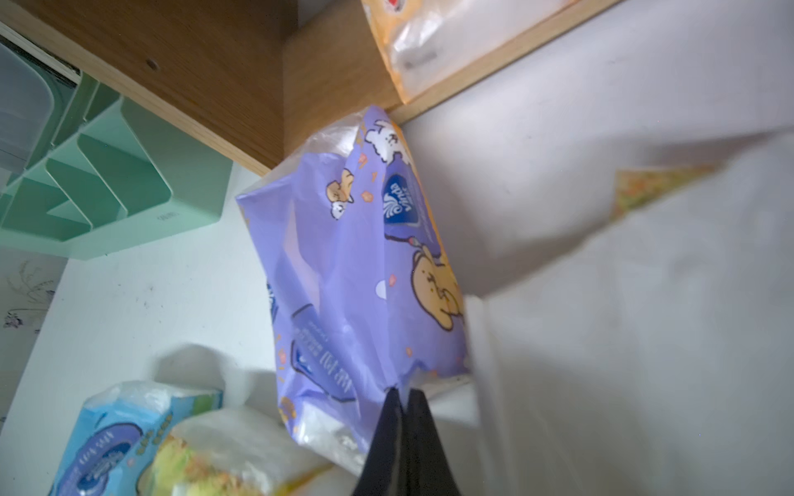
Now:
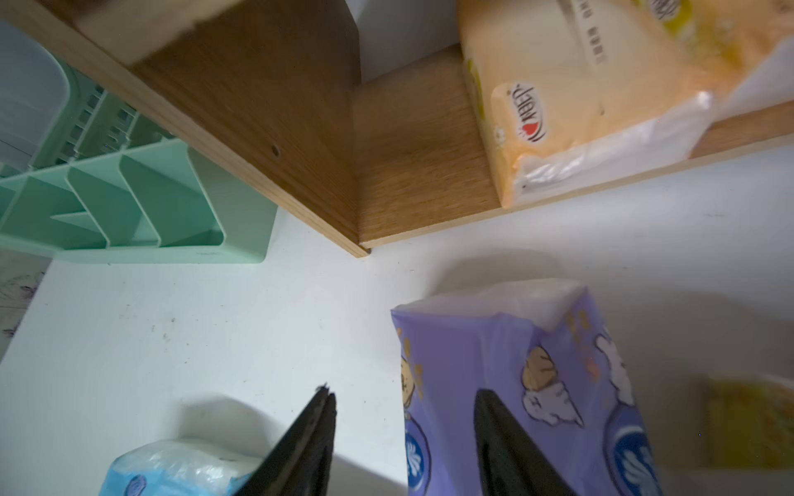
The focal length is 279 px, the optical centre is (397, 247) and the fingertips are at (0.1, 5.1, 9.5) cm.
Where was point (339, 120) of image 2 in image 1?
[259, 64]
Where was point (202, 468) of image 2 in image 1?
[150, 393]
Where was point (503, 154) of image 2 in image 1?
[373, 31]
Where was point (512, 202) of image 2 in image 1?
[408, 91]
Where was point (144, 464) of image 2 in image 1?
[106, 398]
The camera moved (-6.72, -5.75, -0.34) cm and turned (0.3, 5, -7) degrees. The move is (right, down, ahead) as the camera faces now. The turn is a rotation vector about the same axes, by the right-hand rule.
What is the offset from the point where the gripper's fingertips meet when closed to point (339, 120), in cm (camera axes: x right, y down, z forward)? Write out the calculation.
In image 1: (259, 64)
Lens distortion: small
With the camera's turn undone = (259, 64) rotated by (-0.3, -5, 7) degrees = (253, 40)
Shift in x = 253 - 339 = -86 px
Pixels from centre = 253 - 397 = -144 px
Depth = (focal length * move right - pixels from centre * move ahead) / shift = (279 * (-6.72) - (-144) * (-0.34)) / (-86) = (-1874.88 - 48.96) / (-86) = -1923.84 / (-86) = 22.4 cm
Right of the camera: about -4.7 cm
Down from the camera: about -9.5 cm
Offset = (right, down, depth) - fingertips = (-4.7, -9.5, 22.4) - (0.1, 5.1, 9.5) = (-4.8, -14.6, 12.9) cm
Between the fingers? no
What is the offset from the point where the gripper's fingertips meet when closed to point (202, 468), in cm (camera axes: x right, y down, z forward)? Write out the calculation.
In image 1: (150, 393)
Lens distortion: small
With the camera's turn undone = (150, 393) rotated by (-0.3, -5, 7) degrees = (84, 373)
Shift in x = 84 - 202 = -118 px
Pixels from centre = 84 - 397 = -313 px
Depth = (focal length * move right - pixels from centre * move ahead) / shift = (279 * (-6.72) - (-313) * (-0.34)) / (-118) = (-1874.88 - 106.42) / (-118) = -1981.3 / (-118) = 16.8 cm
Right of the camera: about -11.8 cm
Down from the camera: about 12.5 cm
Offset = (right, down, depth) - fingertips = (-11.8, 12.5, 16.8) - (0.1, 5.1, 9.5) = (-11.9, 7.4, 7.3) cm
Between the fingers? no
